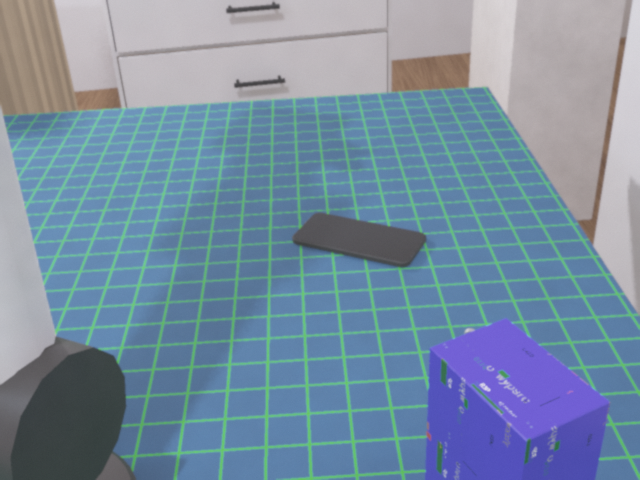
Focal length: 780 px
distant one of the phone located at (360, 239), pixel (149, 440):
The phone located at (360, 239)
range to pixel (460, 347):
489 mm
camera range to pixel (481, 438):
464 mm
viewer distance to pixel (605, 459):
630 mm
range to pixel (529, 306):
810 mm
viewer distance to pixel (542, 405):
442 mm
